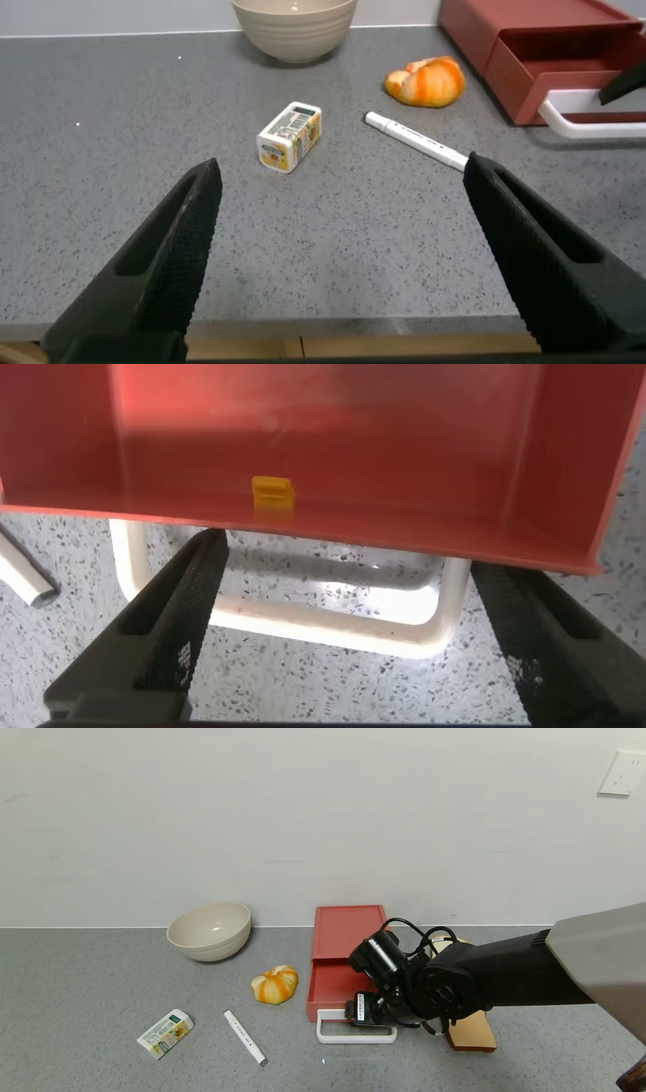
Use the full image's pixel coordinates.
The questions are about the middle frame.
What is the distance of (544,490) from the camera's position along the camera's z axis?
114mm

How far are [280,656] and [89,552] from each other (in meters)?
0.14

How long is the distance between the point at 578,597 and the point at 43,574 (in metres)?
0.31

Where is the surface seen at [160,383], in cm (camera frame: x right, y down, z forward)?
(-7.3, -7.6, 14.9)

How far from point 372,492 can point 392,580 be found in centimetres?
4.7

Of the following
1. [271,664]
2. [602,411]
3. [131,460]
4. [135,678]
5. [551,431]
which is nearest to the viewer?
[135,678]

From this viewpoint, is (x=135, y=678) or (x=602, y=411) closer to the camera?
(x=135, y=678)

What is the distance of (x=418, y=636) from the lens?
0.468 feet

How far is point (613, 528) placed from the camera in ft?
0.45

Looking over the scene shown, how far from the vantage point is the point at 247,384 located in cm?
14.2

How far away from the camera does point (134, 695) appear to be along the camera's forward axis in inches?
2.41

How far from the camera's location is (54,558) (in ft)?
0.69

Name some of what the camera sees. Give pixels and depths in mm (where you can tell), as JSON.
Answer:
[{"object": "tray", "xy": [333, 434], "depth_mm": 142}, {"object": "handle", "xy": [333, 620]}]

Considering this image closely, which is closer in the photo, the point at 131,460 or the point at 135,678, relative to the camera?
the point at 135,678

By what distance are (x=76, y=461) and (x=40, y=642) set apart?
0.17 m

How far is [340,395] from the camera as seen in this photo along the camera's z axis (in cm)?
13.7

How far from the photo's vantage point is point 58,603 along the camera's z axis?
22.0 centimetres

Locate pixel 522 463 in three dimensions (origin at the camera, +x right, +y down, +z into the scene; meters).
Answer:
(0.080, -0.034, 0.129)
